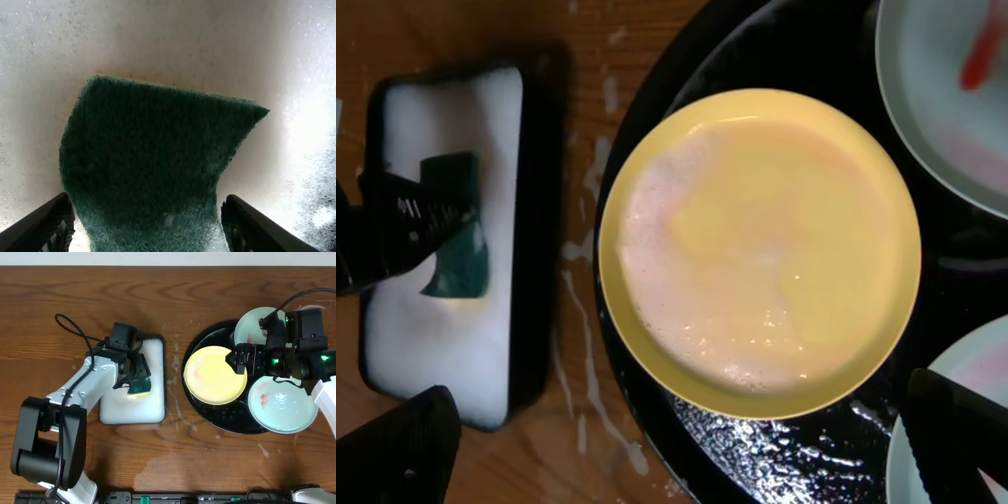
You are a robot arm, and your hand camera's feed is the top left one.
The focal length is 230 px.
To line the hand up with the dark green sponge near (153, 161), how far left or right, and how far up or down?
right by 0.1 inches, up by 0.9 inches
